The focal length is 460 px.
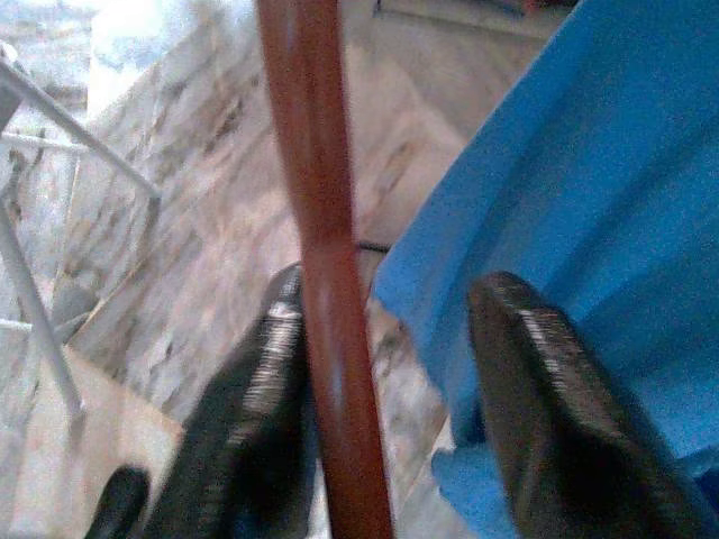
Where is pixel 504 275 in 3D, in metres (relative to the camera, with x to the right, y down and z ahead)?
(0.029, 0.002, 0.090)

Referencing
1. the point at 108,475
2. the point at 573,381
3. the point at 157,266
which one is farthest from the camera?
the point at 157,266

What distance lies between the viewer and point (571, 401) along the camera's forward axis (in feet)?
0.198

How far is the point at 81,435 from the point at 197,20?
0.914m

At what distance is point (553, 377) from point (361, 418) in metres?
0.027

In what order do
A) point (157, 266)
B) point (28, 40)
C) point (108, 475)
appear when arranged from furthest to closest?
point (28, 40) > point (157, 266) > point (108, 475)

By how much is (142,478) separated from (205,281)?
0.331m

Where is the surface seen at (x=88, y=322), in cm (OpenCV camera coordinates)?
(-46.6, 9.8, 79.9)

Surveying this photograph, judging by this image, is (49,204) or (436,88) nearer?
(49,204)

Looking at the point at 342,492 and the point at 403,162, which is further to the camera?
the point at 403,162

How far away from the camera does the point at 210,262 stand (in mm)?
854

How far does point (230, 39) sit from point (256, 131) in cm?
26.9

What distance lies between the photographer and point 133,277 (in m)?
0.834

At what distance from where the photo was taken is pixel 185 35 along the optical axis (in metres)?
1.057

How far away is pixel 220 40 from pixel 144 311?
65.1cm

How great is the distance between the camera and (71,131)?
62.6cm

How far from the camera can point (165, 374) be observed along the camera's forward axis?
2.538 ft

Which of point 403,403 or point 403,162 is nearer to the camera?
point 403,403

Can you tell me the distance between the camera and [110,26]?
3.454ft

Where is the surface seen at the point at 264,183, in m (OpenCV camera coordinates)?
(-0.185, -0.166, 0.922)

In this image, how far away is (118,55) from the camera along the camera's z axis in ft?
3.354

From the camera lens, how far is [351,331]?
0.210ft

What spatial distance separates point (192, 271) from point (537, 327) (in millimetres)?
842
